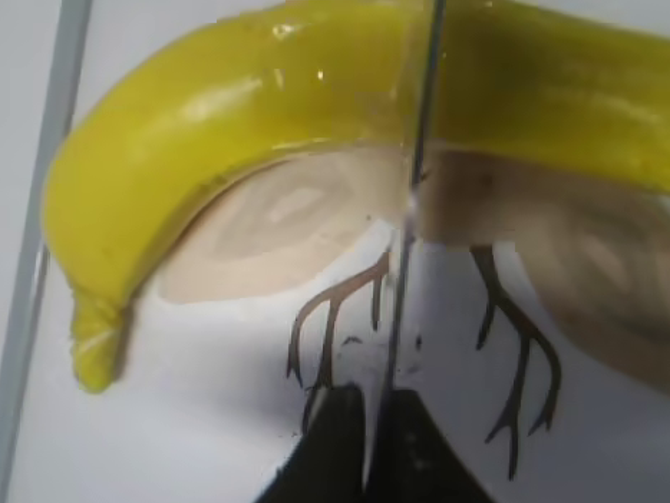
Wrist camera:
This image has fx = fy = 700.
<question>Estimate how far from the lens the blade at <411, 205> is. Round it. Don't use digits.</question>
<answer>Seven inches</answer>
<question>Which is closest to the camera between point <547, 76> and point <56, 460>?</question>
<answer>Point <547, 76></answer>
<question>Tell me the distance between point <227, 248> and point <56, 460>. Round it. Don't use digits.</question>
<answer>Three inches</answer>
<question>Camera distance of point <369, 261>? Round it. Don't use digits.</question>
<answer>Seven inches</answer>
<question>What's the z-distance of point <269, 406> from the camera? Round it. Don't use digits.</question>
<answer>Seven inches</answer>
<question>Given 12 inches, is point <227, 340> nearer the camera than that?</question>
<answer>Yes</answer>
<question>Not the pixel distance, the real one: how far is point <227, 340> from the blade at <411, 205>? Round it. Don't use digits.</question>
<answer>Two inches</answer>
